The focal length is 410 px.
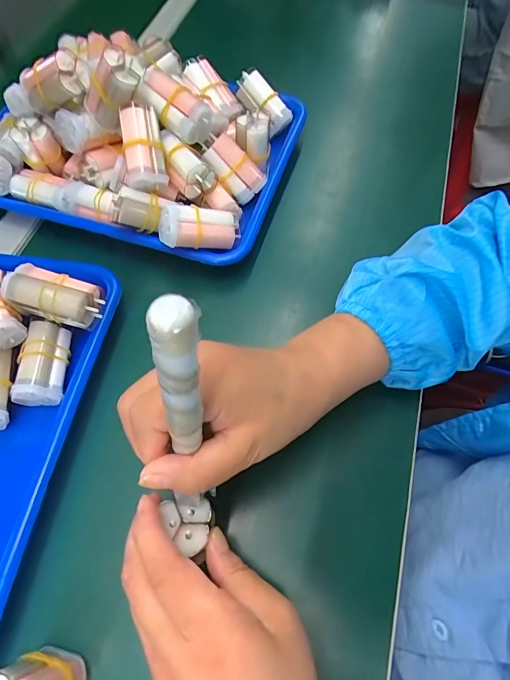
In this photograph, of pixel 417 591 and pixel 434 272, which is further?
pixel 417 591

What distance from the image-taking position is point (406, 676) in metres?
0.305

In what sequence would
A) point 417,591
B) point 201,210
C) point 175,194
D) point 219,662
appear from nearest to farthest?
point 219,662 → point 417,591 → point 201,210 → point 175,194

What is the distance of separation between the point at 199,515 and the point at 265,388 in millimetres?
88

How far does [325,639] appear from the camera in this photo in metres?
0.277

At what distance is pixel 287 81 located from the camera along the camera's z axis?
77.7 cm

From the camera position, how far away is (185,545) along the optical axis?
0.231m

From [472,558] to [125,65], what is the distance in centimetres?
43.8

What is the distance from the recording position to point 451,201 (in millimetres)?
1268

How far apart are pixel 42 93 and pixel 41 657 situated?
0.433 metres

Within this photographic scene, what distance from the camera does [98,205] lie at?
0.390 metres

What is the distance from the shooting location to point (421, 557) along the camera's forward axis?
299 mm

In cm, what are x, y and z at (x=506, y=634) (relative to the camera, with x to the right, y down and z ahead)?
(15.2, 17.8, 24.6)

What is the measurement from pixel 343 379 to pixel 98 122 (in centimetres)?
32.6

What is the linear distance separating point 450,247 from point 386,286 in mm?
83

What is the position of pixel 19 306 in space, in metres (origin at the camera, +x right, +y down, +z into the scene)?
(-0.181, -0.026, 0.311)

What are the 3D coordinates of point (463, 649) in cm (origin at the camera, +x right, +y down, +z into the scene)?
(13.8, 20.5, 27.0)

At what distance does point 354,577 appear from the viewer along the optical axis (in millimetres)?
299

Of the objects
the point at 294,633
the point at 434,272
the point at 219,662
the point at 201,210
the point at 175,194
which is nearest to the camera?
the point at 219,662

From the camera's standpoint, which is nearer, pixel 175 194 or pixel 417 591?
pixel 417 591

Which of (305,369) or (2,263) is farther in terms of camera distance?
(2,263)

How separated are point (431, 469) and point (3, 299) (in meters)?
0.406

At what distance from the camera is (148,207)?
14.31 inches
